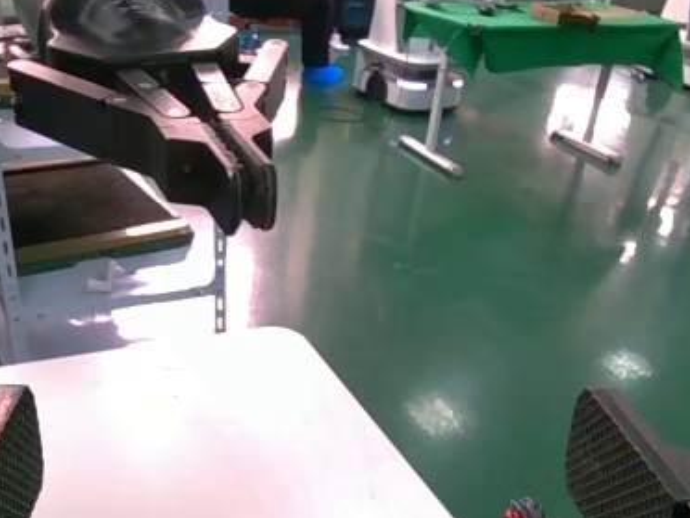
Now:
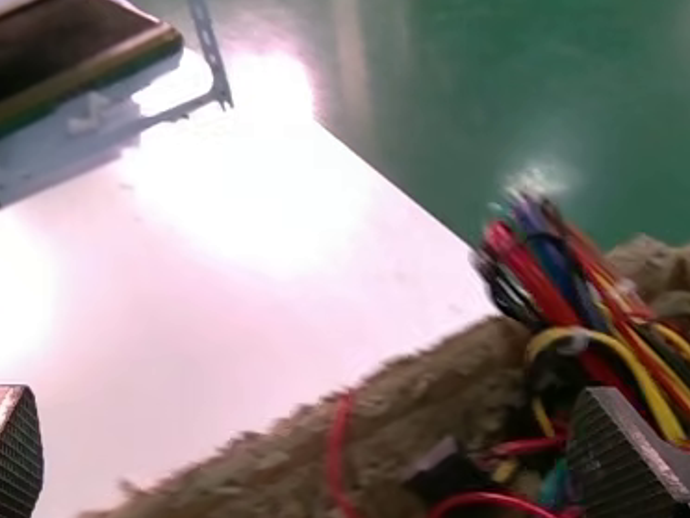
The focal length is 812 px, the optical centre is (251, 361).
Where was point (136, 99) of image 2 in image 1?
[144, 275]
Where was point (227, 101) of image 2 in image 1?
[221, 298]
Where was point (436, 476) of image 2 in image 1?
out of view
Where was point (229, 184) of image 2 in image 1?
[251, 388]
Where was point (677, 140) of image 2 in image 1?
[565, 419]
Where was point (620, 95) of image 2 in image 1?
[526, 370]
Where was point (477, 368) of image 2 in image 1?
out of view
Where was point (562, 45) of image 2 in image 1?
[487, 316]
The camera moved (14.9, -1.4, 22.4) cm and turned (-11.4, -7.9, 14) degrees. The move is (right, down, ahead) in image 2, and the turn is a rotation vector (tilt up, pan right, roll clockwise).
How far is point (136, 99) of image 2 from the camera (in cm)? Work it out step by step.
In image 1: (144, 275)
Lens distortion: small
Corrected for the turn = (144, 275) rotated by (11.4, 7.9, -14) degrees = (216, 125)
Disparity in x = 216 - 136 = 80 px
Pixels from centre = 216 - 251 = -35 px
Depth = (focal length × move right - pixels from centre × move ahead) / disparity = (812 × 14.9 - (-35) × 22.4) / 80 = (12098.8 - (-784)) / 80 = 12882.8 / 80 = 161.0 cm
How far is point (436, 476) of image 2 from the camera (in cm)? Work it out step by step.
In image 1: out of view, so can't triangulate
Estimated depth ≈ 20.2 cm
